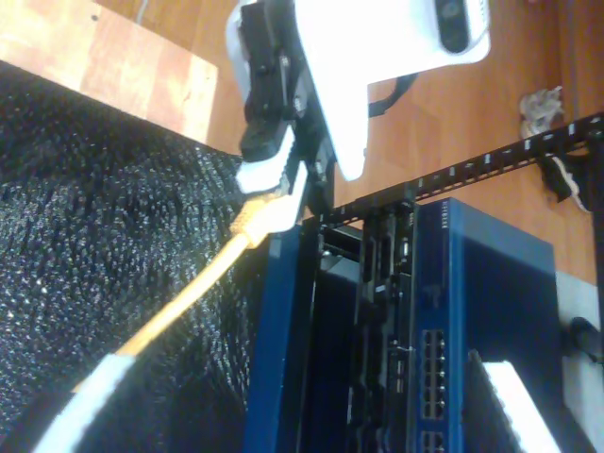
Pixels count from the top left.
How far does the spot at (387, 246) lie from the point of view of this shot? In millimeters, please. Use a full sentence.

In this image, the depth of the spot at (387, 246) is roughly 666 mm.

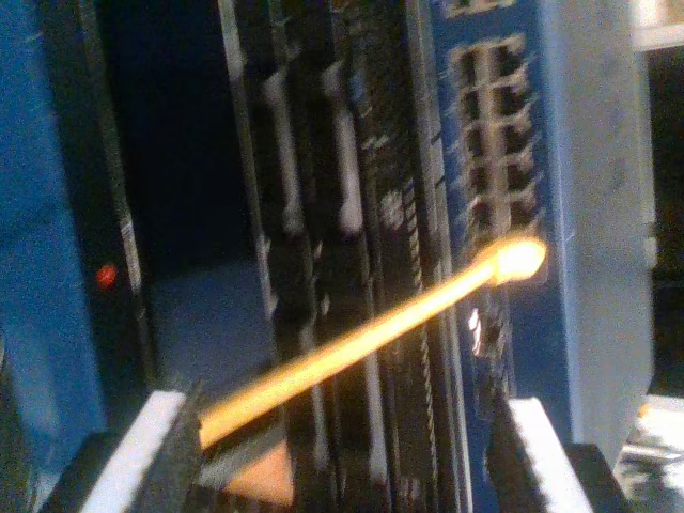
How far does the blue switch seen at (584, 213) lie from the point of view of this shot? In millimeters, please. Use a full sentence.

In this image, the depth of the blue switch seen at (584, 213) is roughly 262 mm.

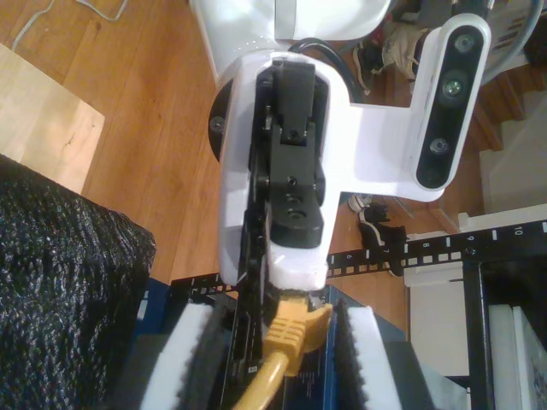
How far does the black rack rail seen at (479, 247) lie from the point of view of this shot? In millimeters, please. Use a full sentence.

In this image, the depth of the black rack rail seen at (479, 247) is roughly 512 mm.

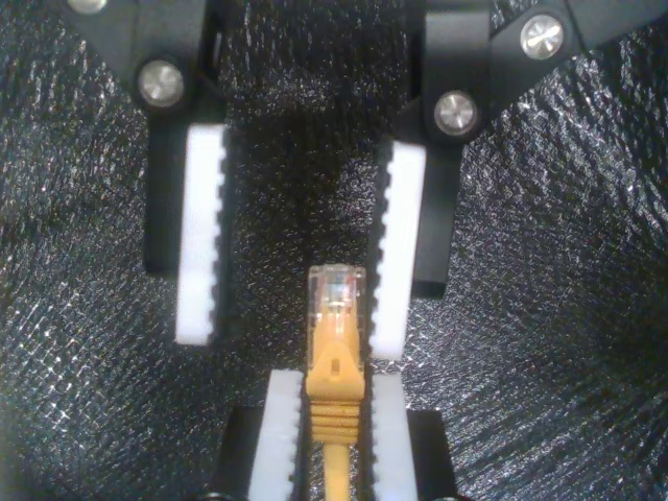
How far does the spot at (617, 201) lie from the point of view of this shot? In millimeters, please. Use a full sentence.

In this image, the depth of the spot at (617, 201) is roughly 441 mm.

